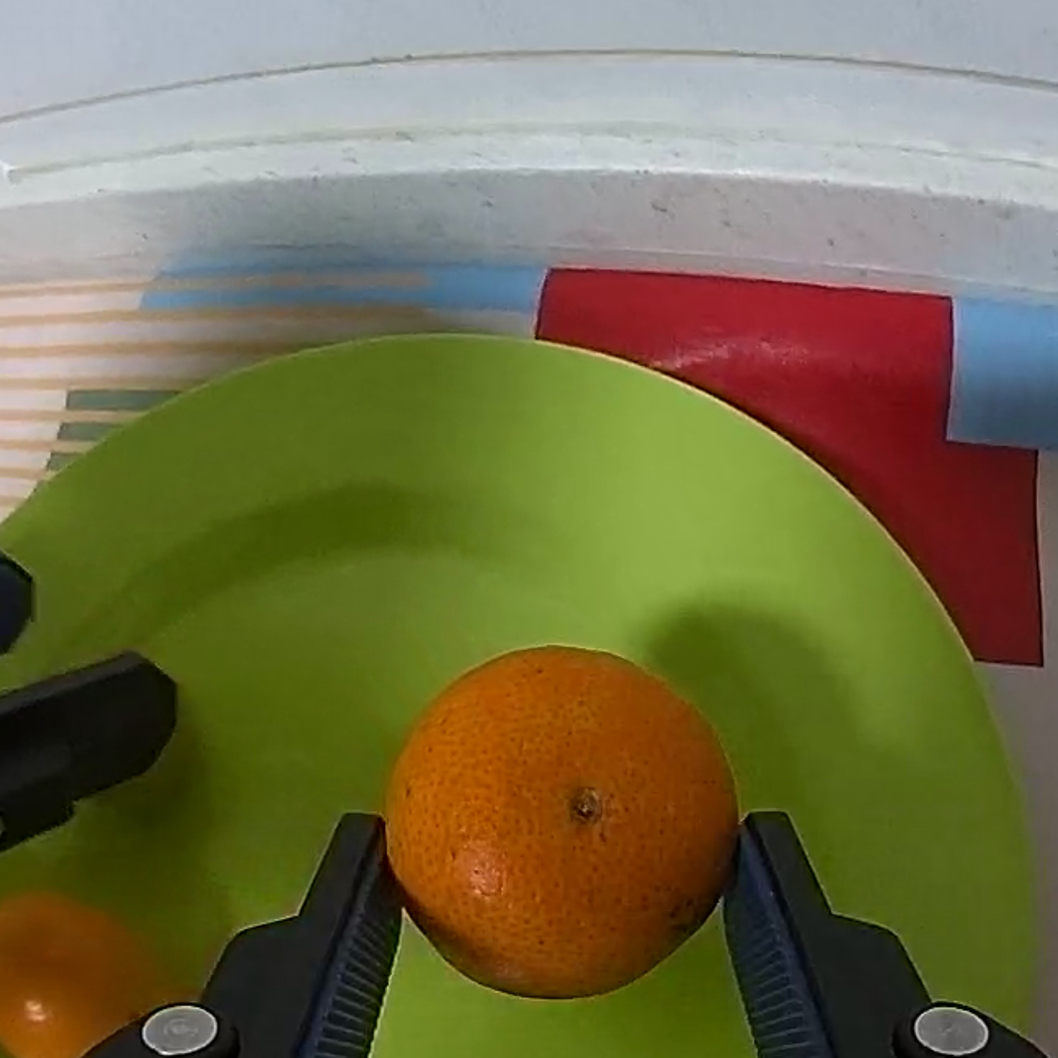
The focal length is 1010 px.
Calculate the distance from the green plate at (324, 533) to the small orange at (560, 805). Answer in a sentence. The distance of the green plate at (324, 533) from the small orange at (560, 805) is about 10.9 cm.
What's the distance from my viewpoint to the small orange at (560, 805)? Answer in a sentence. The camera depth at the small orange at (560, 805) is 9.8 cm.
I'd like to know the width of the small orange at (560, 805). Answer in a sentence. The small orange at (560, 805) is roughly 3.8 cm across.
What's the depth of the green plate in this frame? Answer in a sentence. By my estimate, the green plate is 19.1 cm from the camera.
